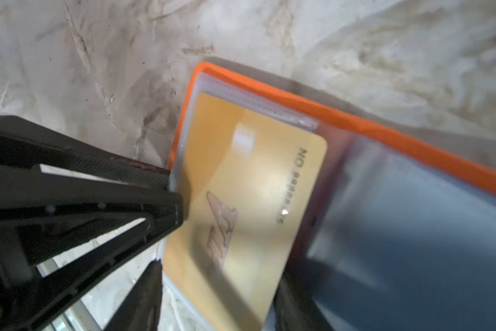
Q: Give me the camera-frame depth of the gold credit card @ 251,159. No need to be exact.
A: I'd say 9 cm.
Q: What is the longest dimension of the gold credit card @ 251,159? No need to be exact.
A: 8 cm end to end.
